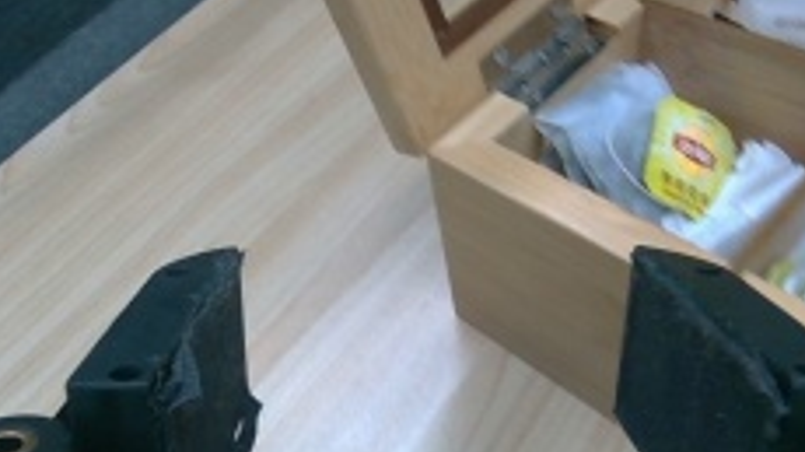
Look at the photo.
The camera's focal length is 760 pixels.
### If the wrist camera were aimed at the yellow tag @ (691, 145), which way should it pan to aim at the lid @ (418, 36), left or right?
left

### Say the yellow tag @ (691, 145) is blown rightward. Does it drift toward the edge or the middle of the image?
the edge

